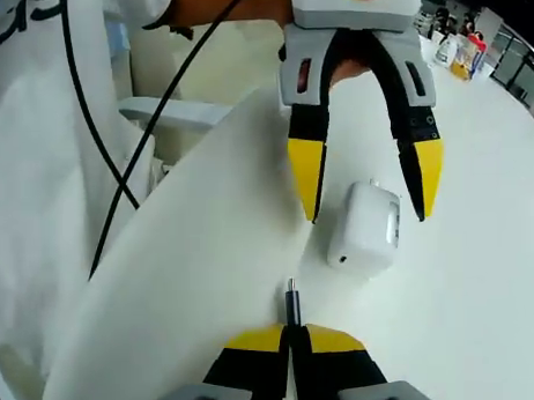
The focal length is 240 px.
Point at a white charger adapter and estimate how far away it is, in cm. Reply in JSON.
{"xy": [363, 247], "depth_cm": 12.8}
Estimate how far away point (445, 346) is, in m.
0.14
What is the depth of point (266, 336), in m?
0.10
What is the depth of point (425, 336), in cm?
13.9
